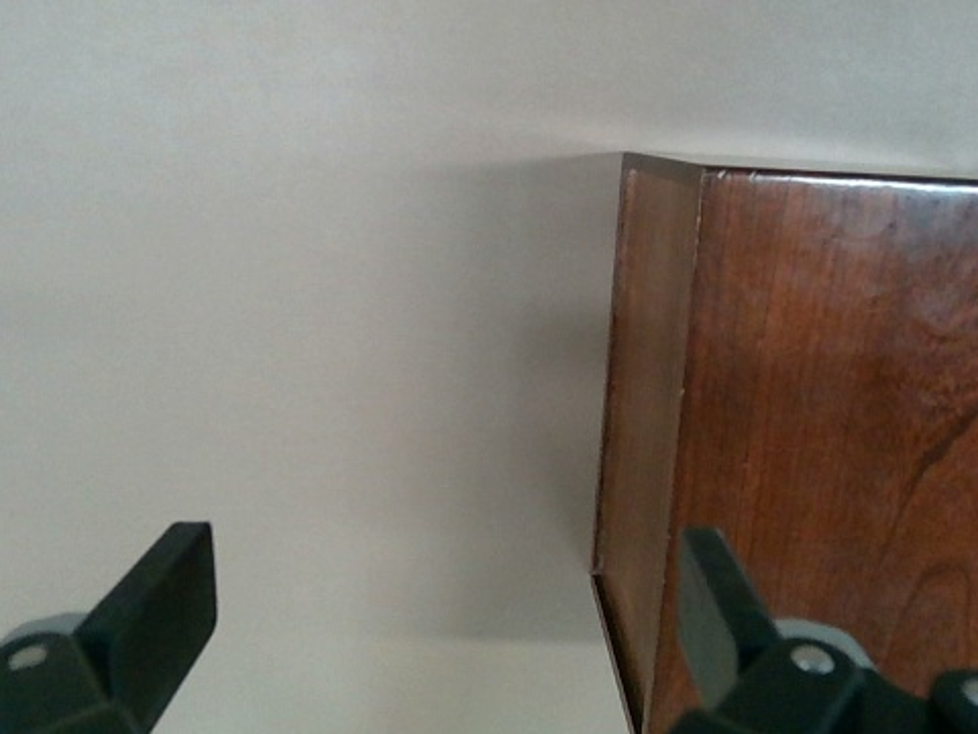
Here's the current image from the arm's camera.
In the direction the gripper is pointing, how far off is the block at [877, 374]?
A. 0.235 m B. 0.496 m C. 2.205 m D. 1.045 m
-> A.
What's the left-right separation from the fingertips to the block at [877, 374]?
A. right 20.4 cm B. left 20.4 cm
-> A.
